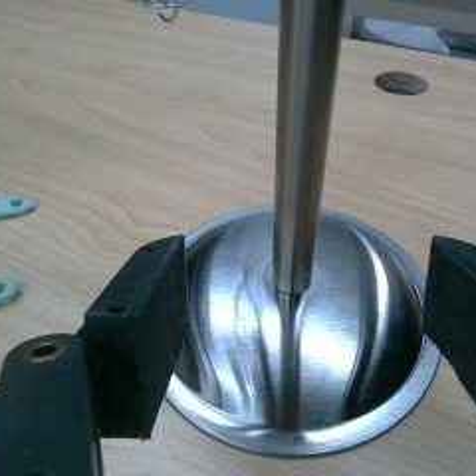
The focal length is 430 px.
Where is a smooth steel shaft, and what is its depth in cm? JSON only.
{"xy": [308, 38], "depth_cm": 12.1}
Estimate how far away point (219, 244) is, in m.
0.238
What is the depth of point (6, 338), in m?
0.202
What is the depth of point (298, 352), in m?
0.189
